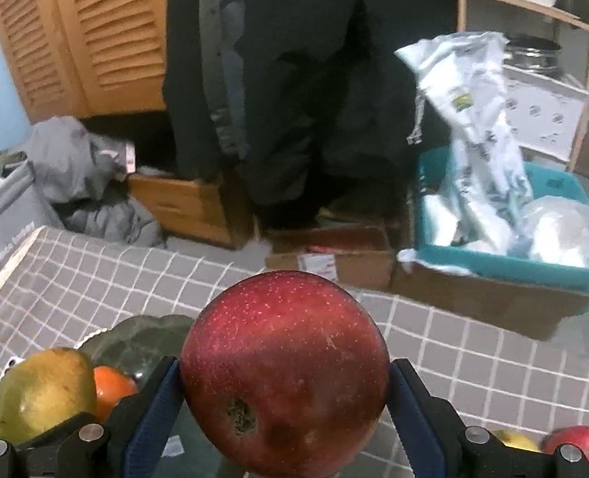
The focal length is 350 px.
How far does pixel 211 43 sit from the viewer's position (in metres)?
0.496

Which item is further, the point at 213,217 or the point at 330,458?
the point at 213,217

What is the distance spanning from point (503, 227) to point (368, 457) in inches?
16.19

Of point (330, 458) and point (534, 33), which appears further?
point (534, 33)

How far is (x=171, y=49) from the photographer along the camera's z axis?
545 mm

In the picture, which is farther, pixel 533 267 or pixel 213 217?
pixel 213 217

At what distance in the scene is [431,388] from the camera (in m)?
0.291

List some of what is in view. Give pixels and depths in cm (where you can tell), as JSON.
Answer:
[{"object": "plate", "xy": [163, 476]}, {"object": "big red apple", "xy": [285, 376], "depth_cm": 9.0}, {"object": "mango", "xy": [43, 396], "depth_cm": 12.8}, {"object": "teal bin", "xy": [516, 260], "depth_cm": 42.2}]

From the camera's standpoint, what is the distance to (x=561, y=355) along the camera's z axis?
0.276 m

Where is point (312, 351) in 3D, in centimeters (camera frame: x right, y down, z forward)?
(0.5, 3.1, 9.4)

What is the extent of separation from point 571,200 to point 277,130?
46.8 centimetres

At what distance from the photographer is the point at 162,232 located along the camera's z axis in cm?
102.0

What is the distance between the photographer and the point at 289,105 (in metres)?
0.502

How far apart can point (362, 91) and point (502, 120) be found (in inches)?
9.84

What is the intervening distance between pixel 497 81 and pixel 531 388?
46.9 centimetres

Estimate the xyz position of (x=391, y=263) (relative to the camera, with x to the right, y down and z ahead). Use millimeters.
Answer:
(202, 49, 711)

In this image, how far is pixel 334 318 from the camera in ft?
0.337

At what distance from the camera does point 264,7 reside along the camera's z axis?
0.423 meters
